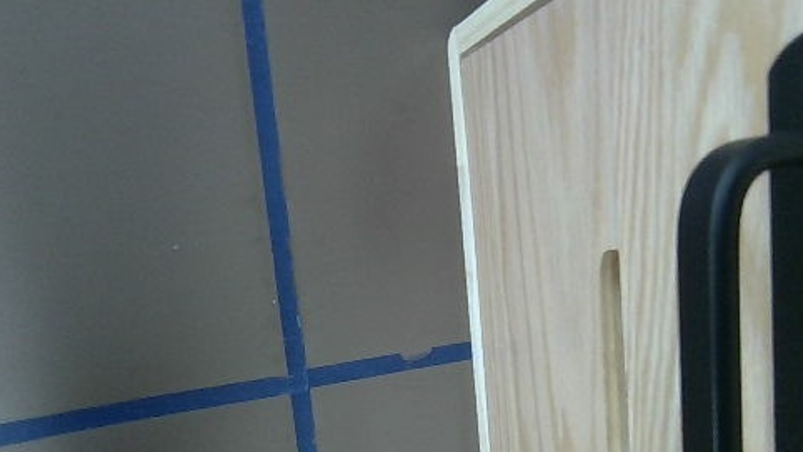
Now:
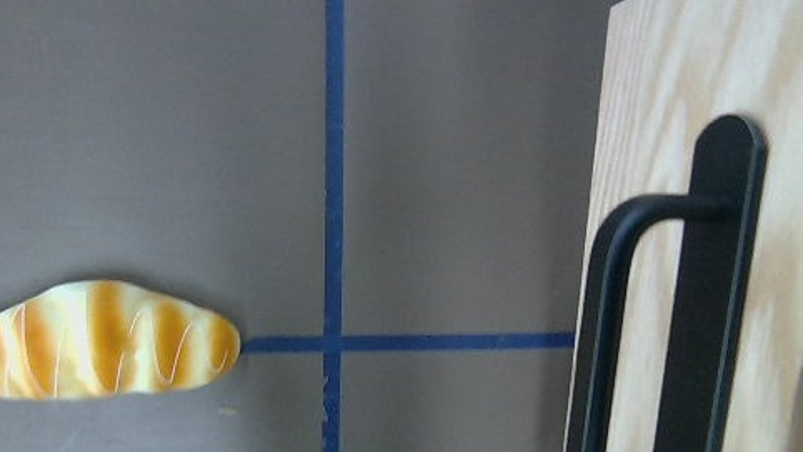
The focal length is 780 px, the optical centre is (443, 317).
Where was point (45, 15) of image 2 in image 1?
out of view
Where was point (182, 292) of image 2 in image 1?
out of view
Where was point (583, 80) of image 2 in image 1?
[20, 89]
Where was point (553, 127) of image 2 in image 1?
out of view
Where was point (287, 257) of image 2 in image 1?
out of view
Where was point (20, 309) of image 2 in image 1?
out of view
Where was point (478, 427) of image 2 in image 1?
out of view
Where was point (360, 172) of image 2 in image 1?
out of view
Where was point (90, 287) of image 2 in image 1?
out of view
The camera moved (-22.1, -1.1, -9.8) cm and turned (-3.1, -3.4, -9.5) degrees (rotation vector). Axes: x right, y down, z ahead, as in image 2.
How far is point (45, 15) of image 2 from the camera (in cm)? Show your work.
Same point in image 1: out of view, so can't triangulate
Estimated depth ≈ 37.3 cm
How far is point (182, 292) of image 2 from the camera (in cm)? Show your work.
Same point in image 1: out of view, so can't triangulate
Estimated depth ≈ 41.2 cm
